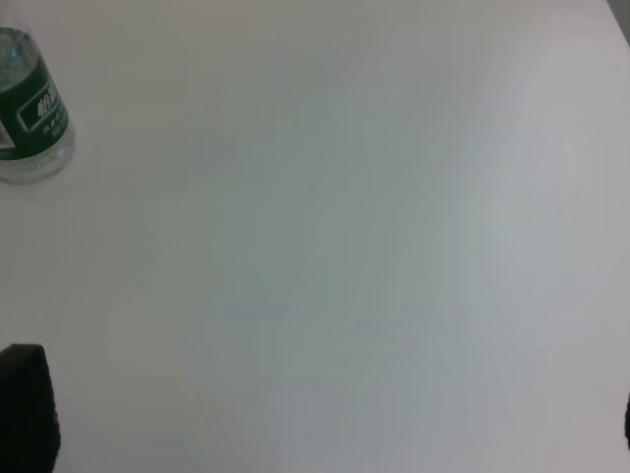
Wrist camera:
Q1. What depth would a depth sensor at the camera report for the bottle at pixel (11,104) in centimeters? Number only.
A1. 38.2

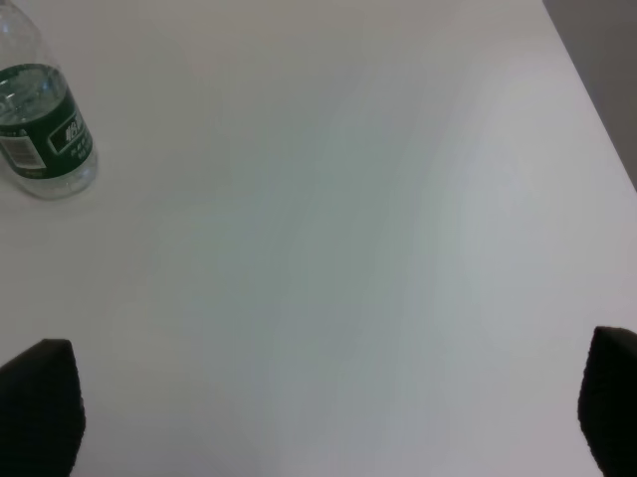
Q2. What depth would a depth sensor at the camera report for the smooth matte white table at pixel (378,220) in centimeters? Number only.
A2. 42.5

